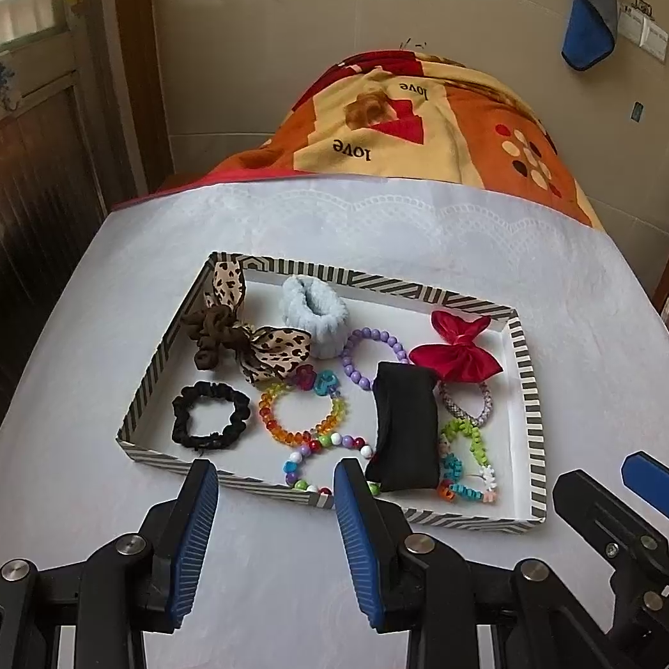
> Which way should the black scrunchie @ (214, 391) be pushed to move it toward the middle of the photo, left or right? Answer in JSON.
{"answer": "right"}
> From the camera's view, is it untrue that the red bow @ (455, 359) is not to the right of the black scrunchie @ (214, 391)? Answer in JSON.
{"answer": "yes"}
